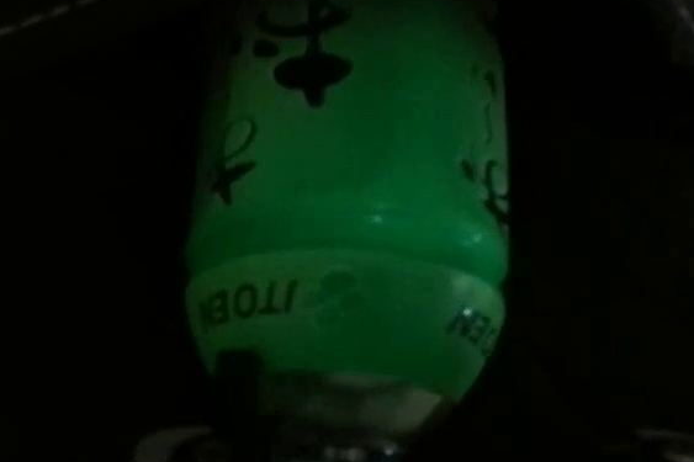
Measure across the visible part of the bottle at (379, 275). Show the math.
Actual size ≈ 5.3 cm
Edge pixels: (190, 275), (504, 275)
Size in pixels = 504 - 190 = 314 px
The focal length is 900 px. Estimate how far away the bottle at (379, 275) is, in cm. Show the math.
Distance from the camera = focal length · actual size / size in pixels = 900 · 5.3 / 314 = 15.2 cm
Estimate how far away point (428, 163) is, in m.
0.15
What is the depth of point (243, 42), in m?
0.17
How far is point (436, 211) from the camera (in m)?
0.15
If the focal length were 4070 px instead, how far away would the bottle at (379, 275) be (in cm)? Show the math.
Distance from the camera = focal length · actual size / size in pixels = 4070 · 5.3 / 314 = 68.7 cm
